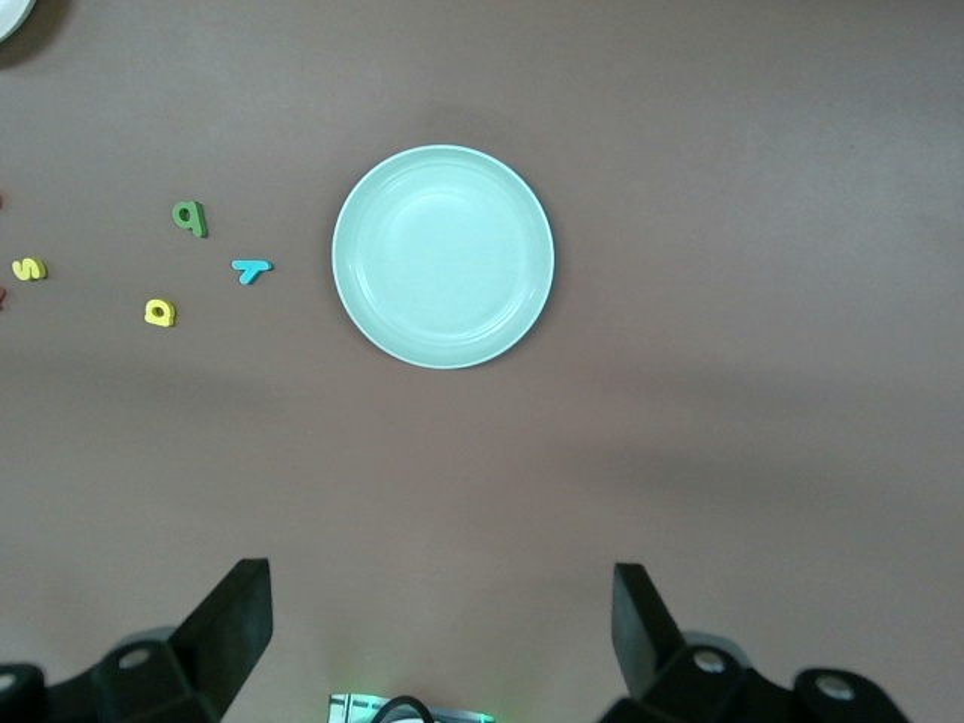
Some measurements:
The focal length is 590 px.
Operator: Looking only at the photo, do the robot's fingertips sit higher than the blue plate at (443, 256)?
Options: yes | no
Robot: no
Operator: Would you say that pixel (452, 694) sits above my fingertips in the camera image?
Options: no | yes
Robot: no
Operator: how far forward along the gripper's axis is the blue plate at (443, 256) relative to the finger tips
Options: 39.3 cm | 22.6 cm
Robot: 39.3 cm
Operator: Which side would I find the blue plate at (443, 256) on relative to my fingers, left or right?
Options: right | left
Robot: left
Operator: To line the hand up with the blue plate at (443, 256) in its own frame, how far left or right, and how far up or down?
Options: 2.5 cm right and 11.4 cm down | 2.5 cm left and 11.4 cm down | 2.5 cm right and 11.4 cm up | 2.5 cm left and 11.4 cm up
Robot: 2.5 cm left and 11.4 cm up
